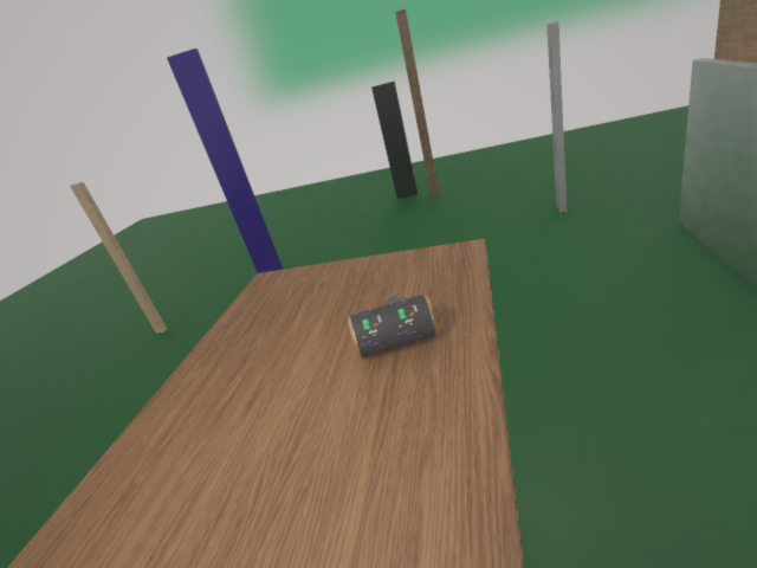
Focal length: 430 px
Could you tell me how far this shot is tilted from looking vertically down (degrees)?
63°.
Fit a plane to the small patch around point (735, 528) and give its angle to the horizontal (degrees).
0°.
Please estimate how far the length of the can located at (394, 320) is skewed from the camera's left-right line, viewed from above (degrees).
9°.
